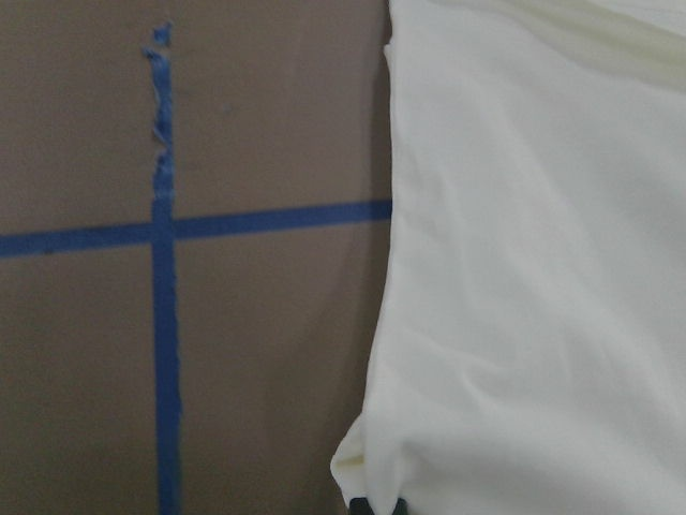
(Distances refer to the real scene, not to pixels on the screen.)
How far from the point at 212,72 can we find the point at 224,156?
4.8 cm

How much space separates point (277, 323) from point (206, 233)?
0.171ft

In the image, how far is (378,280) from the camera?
0.736 ft

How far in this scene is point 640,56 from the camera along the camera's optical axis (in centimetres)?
27.7

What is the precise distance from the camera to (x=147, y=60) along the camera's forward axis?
247 mm

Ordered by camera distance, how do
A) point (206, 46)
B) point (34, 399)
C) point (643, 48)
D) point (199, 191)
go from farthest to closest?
point (643, 48) > point (206, 46) > point (199, 191) > point (34, 399)

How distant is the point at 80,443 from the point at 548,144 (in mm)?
251

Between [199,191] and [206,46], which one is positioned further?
[206,46]

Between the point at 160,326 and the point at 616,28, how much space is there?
0.292 metres

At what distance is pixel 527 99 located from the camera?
0.857 ft

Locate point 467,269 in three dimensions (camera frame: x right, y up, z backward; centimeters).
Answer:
(5.5, -0.4, -22.2)

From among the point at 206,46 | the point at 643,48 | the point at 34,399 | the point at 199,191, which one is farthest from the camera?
the point at 643,48

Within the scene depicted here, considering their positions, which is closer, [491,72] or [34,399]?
[34,399]

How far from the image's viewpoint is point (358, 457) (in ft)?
0.551

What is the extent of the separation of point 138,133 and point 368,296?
13.1 cm

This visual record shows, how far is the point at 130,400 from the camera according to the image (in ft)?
0.661

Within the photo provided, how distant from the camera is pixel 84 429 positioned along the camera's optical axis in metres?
0.197

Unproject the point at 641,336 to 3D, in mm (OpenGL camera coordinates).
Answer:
(132, -34, -220)

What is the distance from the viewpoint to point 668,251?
236 mm

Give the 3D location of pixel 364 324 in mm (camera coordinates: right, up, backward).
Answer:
(9, -28, -218)

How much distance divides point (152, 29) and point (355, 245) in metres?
0.154

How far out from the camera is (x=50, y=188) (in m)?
0.220
